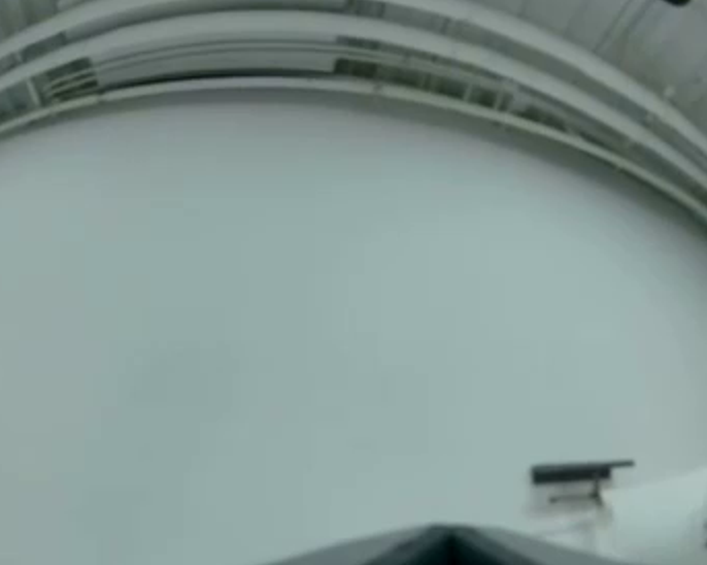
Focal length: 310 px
Of the surface at column 365, row 335 and the surface at column 672, row 295, the more remote from the camera is the surface at column 672, row 295.
Looking through the camera, the surface at column 353, row 190 is about 1061 millimetres away.
Along the camera's viewing axis, the surface at column 283, row 522 is 513 millimetres out.
Seen from the camera, the surface at column 681, row 291 lies at a depth of 1007 millimetres.
The surface at column 539, row 425 sits 631 millimetres from the camera.
The estimated depth of the surface at column 571, row 201 from the camera is 1216 millimetres.
